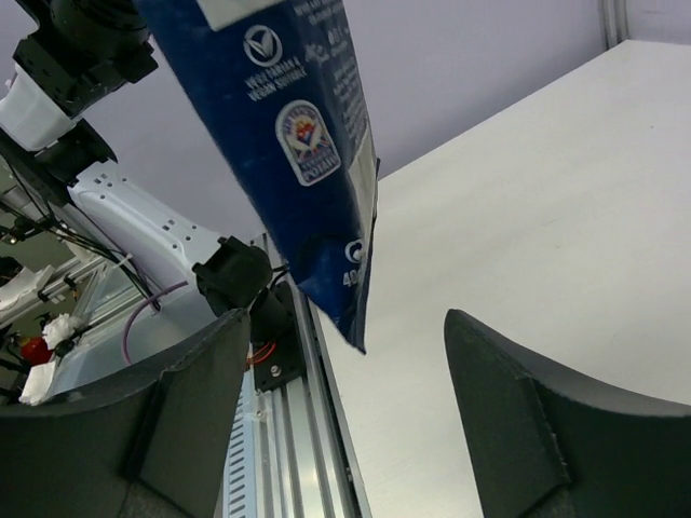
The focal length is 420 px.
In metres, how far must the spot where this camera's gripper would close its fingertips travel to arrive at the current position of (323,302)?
0.032

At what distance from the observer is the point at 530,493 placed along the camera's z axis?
0.081 m

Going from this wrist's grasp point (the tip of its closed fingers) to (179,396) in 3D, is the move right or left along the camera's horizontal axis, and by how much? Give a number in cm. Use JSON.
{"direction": "left", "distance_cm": 3.5}

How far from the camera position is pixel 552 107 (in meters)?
0.710

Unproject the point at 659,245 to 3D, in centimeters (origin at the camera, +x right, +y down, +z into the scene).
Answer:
(31.1, -1.8, 42.0)

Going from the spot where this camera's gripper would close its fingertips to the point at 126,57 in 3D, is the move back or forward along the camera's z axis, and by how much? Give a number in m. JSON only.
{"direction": "forward", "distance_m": 0.161}

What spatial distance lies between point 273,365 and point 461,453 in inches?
10.49

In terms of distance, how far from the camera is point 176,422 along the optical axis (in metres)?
0.090

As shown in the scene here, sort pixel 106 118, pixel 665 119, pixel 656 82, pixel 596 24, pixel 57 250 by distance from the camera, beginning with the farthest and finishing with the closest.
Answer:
pixel 57 250
pixel 596 24
pixel 106 118
pixel 656 82
pixel 665 119

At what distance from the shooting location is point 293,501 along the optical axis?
0.402 metres

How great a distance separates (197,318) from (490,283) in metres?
0.504

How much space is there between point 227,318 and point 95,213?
46.9cm

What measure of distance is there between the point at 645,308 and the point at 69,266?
1457 mm

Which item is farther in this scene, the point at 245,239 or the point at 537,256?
the point at 245,239

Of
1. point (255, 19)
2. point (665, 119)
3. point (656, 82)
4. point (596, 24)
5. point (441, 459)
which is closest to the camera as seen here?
point (255, 19)

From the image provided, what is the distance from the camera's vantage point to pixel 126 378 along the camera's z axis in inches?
3.45

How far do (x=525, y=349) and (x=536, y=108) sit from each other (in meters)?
0.747

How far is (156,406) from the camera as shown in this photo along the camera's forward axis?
8.1 centimetres

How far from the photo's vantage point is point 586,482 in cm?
6.2

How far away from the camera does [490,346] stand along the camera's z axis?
0.344 feet

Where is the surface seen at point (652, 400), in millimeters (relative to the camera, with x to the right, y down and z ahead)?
(52, 23, 71)

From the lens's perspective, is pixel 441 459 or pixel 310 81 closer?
pixel 310 81

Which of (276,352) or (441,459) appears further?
(276,352)

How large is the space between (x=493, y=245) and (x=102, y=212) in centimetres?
48.1

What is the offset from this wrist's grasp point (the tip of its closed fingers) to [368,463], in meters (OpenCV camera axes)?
(0.019, 0.168, 0.244)

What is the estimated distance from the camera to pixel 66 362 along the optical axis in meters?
0.854

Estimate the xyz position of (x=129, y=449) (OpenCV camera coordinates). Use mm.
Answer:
(-37, 32, 71)
